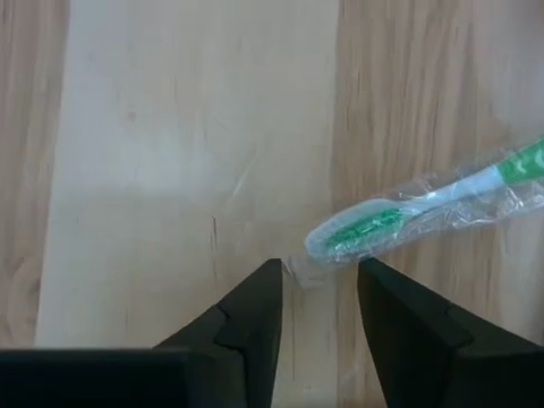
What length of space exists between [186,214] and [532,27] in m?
0.13

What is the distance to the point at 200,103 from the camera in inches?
4.70

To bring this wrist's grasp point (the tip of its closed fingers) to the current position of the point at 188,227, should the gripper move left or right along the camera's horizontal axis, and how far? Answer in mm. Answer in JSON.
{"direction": "left", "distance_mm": 42}

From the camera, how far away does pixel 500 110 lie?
0.398ft

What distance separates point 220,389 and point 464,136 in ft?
0.38

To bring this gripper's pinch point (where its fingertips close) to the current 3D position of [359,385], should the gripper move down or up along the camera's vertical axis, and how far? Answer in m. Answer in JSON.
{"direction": "down", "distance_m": 0.039}

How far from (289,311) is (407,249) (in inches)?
1.71

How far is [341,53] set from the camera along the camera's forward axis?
0.12 m

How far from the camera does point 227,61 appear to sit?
0.393 ft

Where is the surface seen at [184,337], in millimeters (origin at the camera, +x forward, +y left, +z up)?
(62, 15, -22)

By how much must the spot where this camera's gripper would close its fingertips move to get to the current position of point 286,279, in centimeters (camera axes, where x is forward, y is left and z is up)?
(0.9, 1.1, -0.4)

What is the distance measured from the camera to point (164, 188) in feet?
0.39

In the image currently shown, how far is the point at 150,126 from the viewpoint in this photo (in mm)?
119

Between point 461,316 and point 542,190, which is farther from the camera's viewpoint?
point 542,190

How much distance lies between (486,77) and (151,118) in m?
0.11

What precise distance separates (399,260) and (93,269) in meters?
0.10

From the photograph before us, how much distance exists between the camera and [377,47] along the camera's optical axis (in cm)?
12.1

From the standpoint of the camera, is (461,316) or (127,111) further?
(127,111)

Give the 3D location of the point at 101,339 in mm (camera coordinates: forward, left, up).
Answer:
(116, 53, -42)

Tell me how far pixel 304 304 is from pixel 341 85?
0.07m

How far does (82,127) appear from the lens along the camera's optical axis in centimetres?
11.8

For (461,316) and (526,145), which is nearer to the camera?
(461,316)

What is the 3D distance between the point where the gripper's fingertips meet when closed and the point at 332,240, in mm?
11

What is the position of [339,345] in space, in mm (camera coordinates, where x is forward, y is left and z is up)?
(117, -22, -46)

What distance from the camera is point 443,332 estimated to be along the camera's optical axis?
6.1 centimetres
